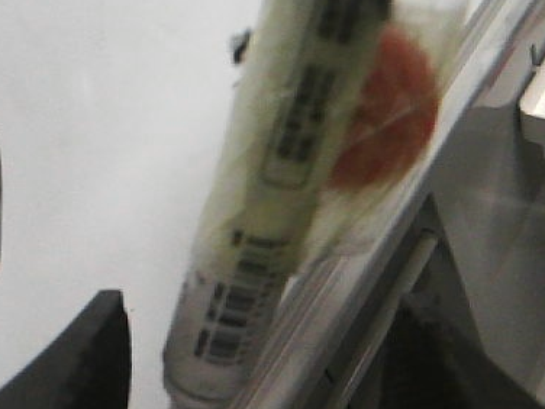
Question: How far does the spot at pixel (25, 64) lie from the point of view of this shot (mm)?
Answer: Roughly 212 mm from the viewpoint.

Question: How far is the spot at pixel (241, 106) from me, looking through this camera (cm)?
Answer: Close to 9.7 cm.

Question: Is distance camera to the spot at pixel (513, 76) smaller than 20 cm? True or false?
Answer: False.

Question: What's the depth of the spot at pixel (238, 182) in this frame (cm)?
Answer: Depth: 10.2 cm.

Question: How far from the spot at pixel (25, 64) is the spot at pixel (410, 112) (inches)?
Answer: 5.7 in

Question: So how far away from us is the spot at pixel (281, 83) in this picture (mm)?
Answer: Looks like 90 mm.

